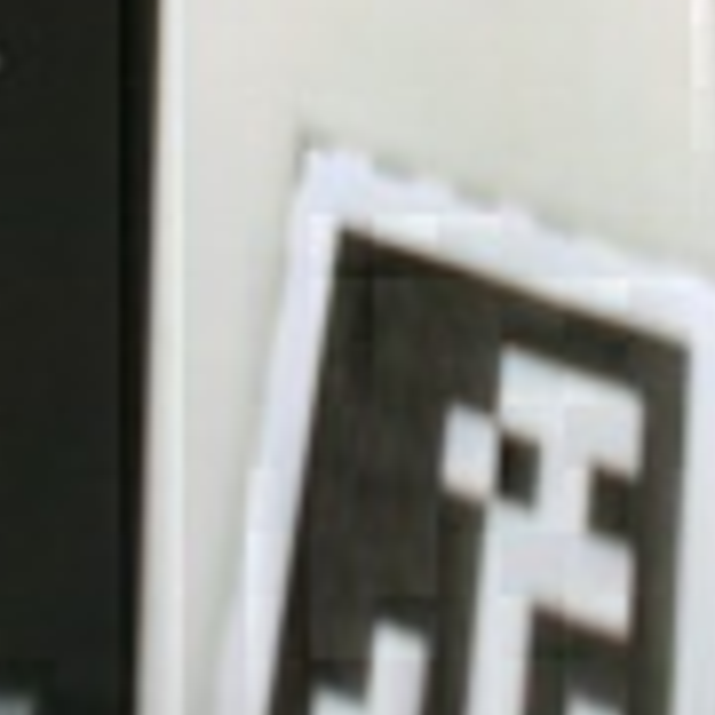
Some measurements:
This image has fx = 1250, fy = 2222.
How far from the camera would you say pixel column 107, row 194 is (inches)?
around 7.6 inches

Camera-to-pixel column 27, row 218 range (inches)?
around 7.6 inches

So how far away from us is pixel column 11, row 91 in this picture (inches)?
around 7.8 inches

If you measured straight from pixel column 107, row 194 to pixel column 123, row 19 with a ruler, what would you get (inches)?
around 0.7 inches

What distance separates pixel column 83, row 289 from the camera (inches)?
around 7.5 inches

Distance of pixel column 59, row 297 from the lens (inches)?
around 7.5 inches

